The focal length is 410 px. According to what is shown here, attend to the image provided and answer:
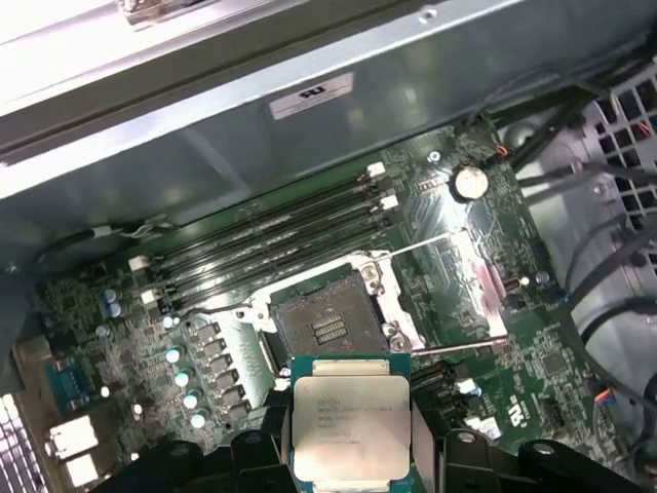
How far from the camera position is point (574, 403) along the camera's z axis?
25.1cm

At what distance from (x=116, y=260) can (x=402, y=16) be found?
0.219 meters

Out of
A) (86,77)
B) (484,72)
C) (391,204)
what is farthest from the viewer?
(86,77)

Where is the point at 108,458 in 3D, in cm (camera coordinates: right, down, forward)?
(-12.6, 11.9, 23.0)

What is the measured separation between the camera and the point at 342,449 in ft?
0.467

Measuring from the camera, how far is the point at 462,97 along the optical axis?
21.4cm

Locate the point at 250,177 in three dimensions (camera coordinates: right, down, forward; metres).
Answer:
(-0.040, -0.038, 0.209)

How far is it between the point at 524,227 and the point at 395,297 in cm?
9.4

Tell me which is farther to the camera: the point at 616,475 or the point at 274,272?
the point at 274,272

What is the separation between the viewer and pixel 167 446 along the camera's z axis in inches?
4.05

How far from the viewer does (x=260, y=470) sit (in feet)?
0.302

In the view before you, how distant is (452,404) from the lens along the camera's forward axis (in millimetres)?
242

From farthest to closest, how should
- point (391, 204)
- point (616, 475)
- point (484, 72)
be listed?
point (391, 204) > point (484, 72) > point (616, 475)

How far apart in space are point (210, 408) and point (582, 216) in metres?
0.270

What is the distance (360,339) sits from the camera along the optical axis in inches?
9.69

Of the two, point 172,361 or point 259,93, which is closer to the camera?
point 259,93

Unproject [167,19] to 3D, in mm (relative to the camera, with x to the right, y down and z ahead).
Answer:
(-109, -157, 272)

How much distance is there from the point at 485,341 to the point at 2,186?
0.783 ft

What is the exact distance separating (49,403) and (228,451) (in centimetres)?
18.2

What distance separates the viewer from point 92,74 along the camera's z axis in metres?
0.270

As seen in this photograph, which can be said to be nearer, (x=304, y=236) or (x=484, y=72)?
(x=484, y=72)

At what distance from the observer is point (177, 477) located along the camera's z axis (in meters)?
0.092

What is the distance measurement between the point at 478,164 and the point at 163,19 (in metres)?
0.231
